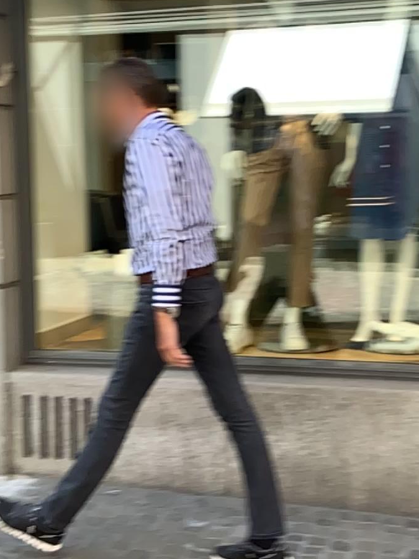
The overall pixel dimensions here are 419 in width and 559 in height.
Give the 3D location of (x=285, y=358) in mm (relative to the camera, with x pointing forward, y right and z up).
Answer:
(4424, 339, -348)

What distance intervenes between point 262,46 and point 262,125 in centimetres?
42

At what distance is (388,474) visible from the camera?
13.6ft

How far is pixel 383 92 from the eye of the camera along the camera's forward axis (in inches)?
181

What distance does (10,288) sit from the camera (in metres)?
4.64

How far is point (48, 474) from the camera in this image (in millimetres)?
4555

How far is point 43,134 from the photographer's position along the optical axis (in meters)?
5.01

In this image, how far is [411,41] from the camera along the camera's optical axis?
448 centimetres

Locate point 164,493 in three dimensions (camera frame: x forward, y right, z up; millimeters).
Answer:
(4289, -186, -902)

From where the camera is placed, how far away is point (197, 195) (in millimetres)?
3409

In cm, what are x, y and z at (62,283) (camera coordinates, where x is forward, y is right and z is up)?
(505, -73, -2)

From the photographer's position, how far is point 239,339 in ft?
15.7

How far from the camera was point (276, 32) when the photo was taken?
189 inches
